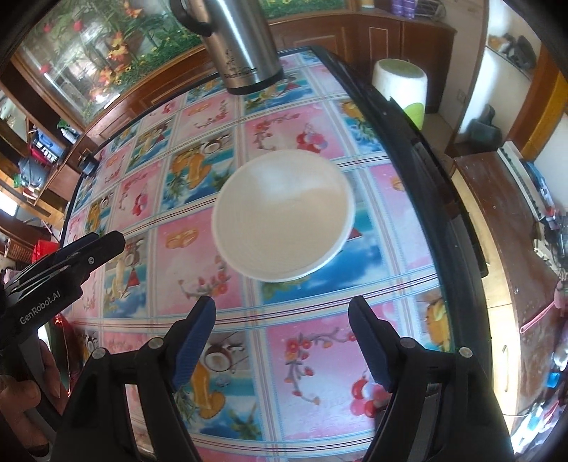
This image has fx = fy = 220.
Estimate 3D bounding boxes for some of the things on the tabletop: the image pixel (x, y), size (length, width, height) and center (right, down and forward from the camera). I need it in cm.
1. white plate: [283, 215], [12.5, 12.4, 4.5], [0.0, -1.3, 20.6] cm

